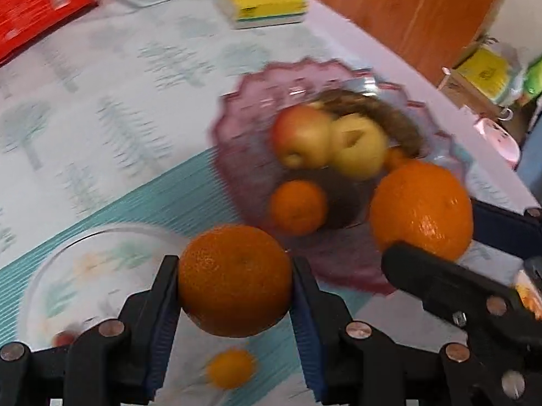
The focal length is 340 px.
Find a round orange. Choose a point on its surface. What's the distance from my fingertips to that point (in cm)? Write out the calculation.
Where the fingertips would meet: at (228, 268), depth ≈ 13.1 cm
Round orange: at (234, 279), depth ≈ 9.5 cm
Ahead = object depth − fingertip depth = 9.5 − 13.1 = -3.6 cm
Right of the fingertips ≈ 0.2 cm
Down from the fingertips ≈ -0.6 cm
Straight-line distance = √(ahead² + right² + down²) = √((-3.6)² + 0.2² + (-0.6)²) = 3.7 cm
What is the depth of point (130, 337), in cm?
7.6
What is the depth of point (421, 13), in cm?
142.8
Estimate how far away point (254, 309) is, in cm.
9.5
